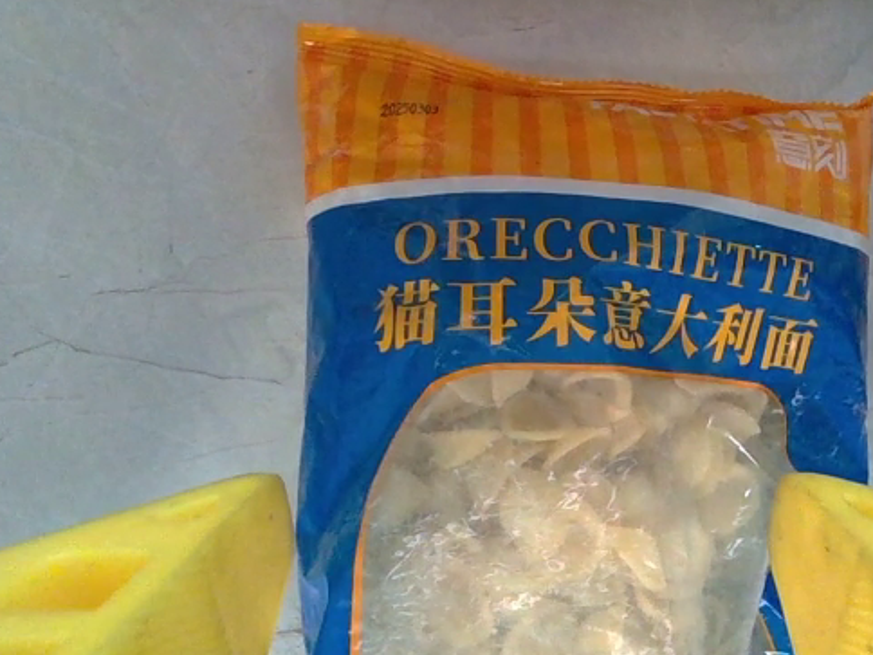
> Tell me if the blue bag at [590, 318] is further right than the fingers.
Yes.
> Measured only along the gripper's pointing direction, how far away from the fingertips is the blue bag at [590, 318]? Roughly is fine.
Around 0.07 m.
